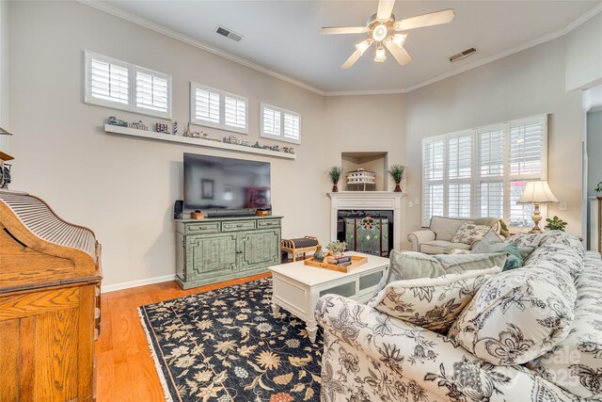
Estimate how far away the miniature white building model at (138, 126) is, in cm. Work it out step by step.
Endpoints: (129, 123), (148, 126)
Physical span: about 24.7 cm
Span in pixels = sqrt((148 - 129)^2 + (126 - 123)^2) = 19 px
Focal length: about 240 px
Depth = focal length * physical span / span in pixels = 240 * 24.7 / 19 = 312.0 cm
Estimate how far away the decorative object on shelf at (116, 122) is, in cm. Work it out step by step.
Endpoints: (106, 120), (128, 123)
Physical span: about 27.6 cm
Span in pixels = sqrt((128 - 106)^2 + (123 - 120)^2) = 22 px
Depth = focal length * physical span / span in pixels = 240 * 27.6 / 22 = 301.1 cm
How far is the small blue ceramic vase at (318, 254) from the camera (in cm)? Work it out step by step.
Endpoints: (321, 245), (316, 261)
Physical span: about 18.4 cm
Span in pixels = sqrt((321 - 316)^2 + (261 - 245)^2) = 17 px
Depth = focal length * physical span / span in pixels = 240 * 18.4 / 17 = 259.8 cm
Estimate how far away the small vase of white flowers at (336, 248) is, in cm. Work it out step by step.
Endpoints: (326, 247), (346, 247)
Physical span: about 21.6 cm
Span in pixels = 346 - 326 = 20 px
Depth = focal length * physical span / span in pixels = 240 * 21.6 / 20 = 259.2 cm
